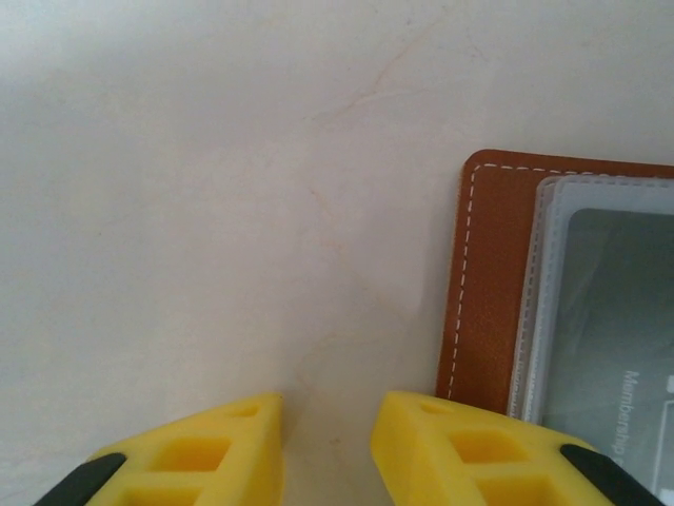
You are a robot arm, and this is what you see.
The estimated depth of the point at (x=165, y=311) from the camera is 3.6 inches.
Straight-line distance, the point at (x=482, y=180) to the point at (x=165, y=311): 2.8 inches.
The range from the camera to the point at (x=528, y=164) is 3.1 inches.
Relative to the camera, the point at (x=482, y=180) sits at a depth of 3.2 inches.
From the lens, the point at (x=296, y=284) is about 3.4 inches away.
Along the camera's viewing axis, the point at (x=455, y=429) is 2.7 inches out.
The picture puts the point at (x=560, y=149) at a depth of 3.1 inches.
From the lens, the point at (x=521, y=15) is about 3.2 inches away.
